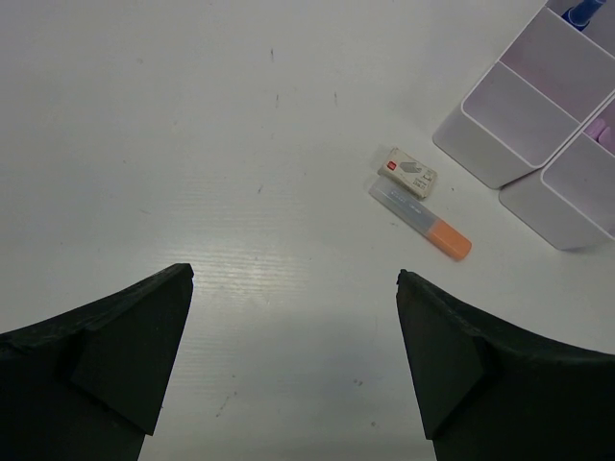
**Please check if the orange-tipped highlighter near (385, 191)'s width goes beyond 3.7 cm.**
no

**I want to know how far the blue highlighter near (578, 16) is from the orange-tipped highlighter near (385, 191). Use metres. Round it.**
Close to 0.22 m.

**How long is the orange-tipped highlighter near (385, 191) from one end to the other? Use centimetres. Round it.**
I'd guess 12 cm.

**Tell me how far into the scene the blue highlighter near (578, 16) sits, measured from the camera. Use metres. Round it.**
Approximately 0.32 m.

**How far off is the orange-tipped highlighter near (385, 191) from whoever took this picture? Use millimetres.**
I'd estimate 385 mm.

